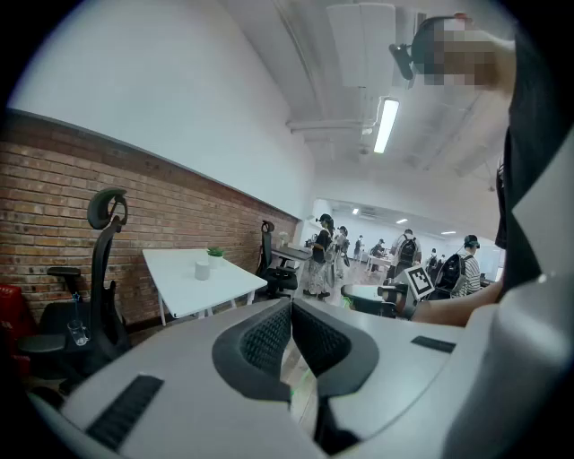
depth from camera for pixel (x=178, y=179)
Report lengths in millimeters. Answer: 913 mm
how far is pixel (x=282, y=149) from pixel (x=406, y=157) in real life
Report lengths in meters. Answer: 2.886 m
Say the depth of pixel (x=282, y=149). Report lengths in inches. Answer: 78.8 in
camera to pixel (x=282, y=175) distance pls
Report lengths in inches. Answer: 85.2 in
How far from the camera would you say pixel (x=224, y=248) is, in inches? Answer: 61.7 in
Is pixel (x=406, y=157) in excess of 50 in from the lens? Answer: Yes
